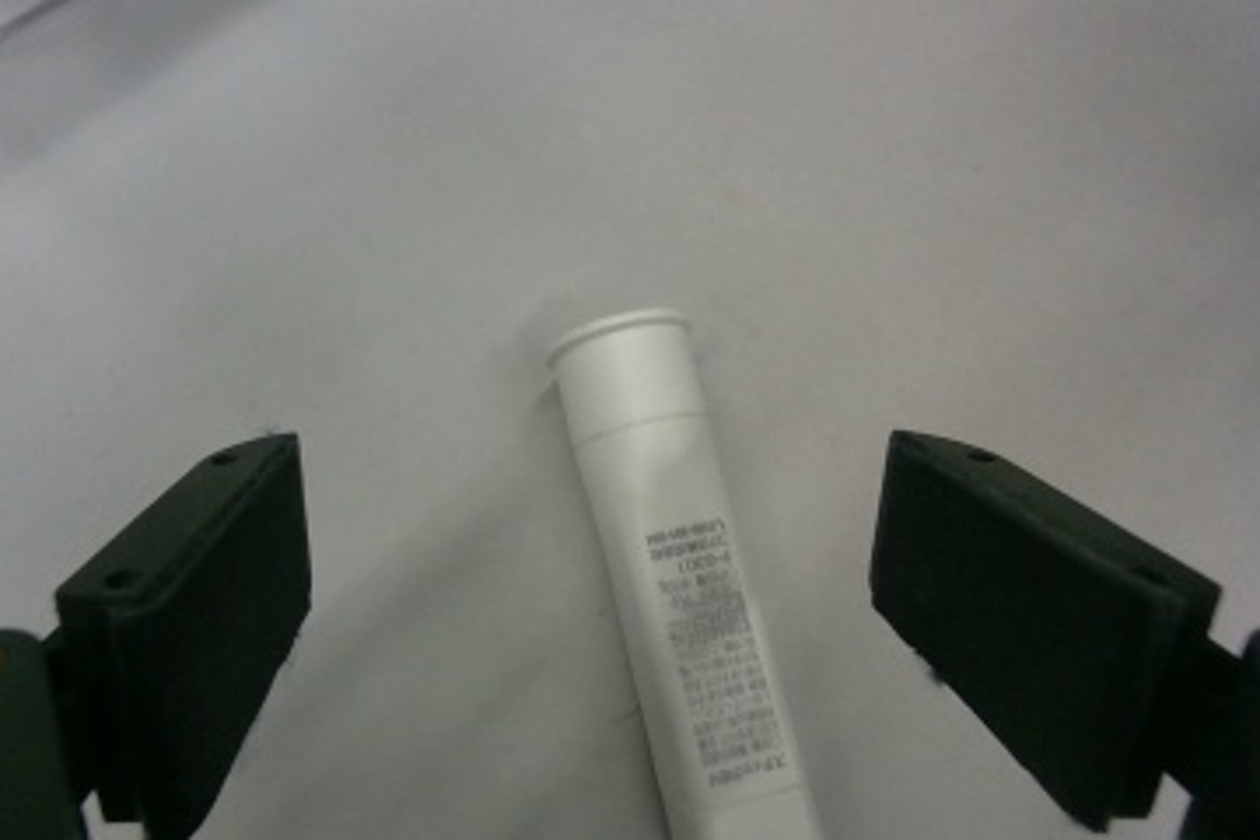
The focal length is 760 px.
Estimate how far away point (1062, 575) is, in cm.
6.8
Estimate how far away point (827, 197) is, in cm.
16.7
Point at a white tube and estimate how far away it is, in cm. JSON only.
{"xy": [736, 796], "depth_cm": 11.1}
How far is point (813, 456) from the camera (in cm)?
14.9
